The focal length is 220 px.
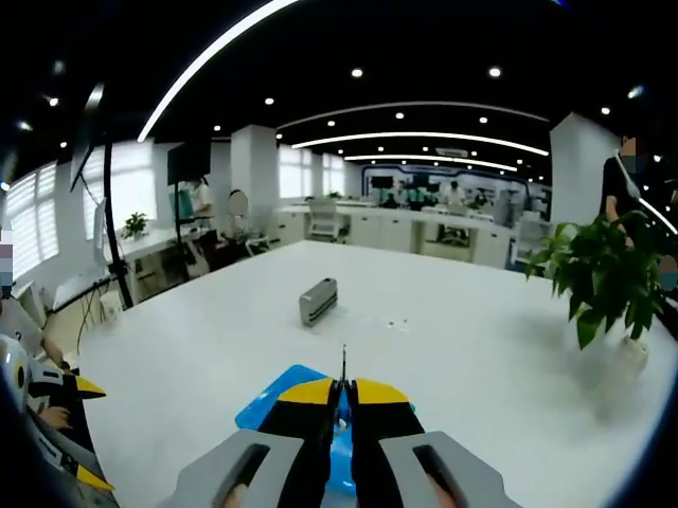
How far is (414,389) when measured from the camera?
28.8 cm

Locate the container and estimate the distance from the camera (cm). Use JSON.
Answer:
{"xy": [257, 411], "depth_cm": 21.2}

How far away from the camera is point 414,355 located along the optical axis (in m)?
0.365

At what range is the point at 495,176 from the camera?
418.6 cm

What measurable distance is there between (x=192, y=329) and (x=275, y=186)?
430.5cm

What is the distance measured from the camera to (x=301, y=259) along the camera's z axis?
89.3 centimetres

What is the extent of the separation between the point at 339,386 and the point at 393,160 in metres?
6.011

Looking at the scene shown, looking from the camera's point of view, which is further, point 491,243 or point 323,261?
point 491,243

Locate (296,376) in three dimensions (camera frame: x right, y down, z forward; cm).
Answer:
(-6.1, 14.0, 27.0)

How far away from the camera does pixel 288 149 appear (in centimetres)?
503.0

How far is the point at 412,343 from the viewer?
395 mm

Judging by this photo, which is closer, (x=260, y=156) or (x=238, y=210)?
(x=238, y=210)

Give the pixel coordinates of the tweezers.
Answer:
[343, 368]

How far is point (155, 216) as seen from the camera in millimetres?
3023

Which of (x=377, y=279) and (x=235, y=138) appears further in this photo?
(x=235, y=138)

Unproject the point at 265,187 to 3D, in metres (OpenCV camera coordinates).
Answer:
(-1.481, -1.606, 3.954)

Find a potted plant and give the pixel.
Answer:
[604,276]

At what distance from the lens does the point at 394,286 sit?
64.8cm

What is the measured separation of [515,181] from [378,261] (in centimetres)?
561.1

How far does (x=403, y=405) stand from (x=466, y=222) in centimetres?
278.5
